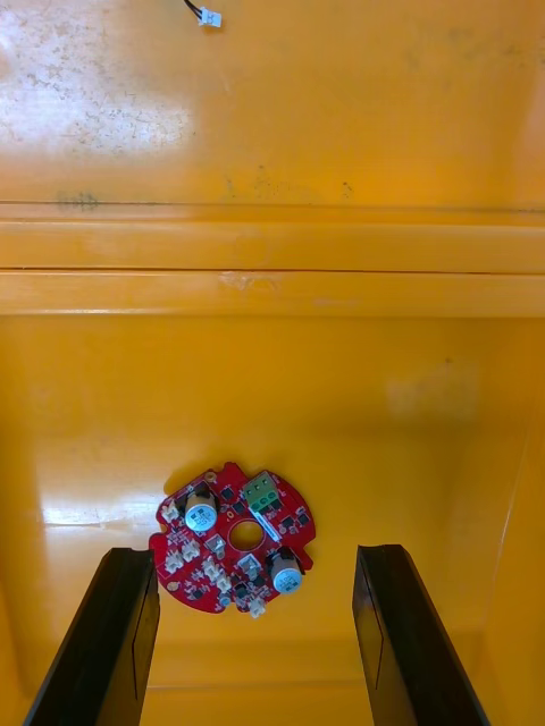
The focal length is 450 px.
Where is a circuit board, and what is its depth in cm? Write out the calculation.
Pixel: (210, 571)
Edges: (171, 595), (290, 484)
Size in pixels = sqrt((290 - 171)^2 + (595 - 484)^2) = 163 px
Physical size: about 9.2 cm
Distance from the camera = focal length * physical size / size in pixels = 450 * 9.2 / 163 = 25.4 cm
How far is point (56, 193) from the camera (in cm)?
19.5
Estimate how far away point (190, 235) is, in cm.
14.2
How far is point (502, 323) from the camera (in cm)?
22.3
